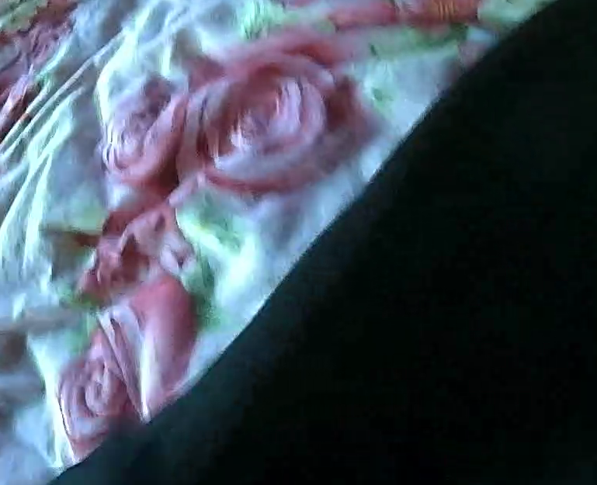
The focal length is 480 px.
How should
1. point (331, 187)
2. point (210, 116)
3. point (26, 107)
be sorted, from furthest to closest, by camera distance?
point (26, 107) > point (210, 116) > point (331, 187)

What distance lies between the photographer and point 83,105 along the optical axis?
248 mm

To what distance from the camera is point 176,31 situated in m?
0.226

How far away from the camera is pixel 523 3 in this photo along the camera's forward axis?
15.7 centimetres

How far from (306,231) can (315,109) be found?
49 mm

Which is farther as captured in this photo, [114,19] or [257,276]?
[114,19]

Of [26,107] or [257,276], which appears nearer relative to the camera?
[257,276]

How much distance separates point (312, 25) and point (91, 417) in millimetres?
194

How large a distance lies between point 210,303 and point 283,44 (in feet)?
0.371

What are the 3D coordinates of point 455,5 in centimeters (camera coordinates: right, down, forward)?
(6.6, -9.5, 16.8)

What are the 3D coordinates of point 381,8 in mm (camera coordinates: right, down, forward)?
(38, -98, 181)

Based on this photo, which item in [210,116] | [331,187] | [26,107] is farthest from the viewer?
[26,107]

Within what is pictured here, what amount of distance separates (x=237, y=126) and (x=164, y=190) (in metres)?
0.042

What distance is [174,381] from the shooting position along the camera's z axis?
172 mm

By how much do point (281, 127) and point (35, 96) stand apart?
0.198 m

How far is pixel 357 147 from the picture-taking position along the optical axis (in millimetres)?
171

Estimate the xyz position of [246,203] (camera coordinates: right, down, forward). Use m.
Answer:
(-0.020, -0.015, 0.182)

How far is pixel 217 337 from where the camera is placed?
171 millimetres

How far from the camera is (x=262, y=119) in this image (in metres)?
0.188

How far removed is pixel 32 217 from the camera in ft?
0.736

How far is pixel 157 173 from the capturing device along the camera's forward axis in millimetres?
204

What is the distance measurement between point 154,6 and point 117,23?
0.157ft
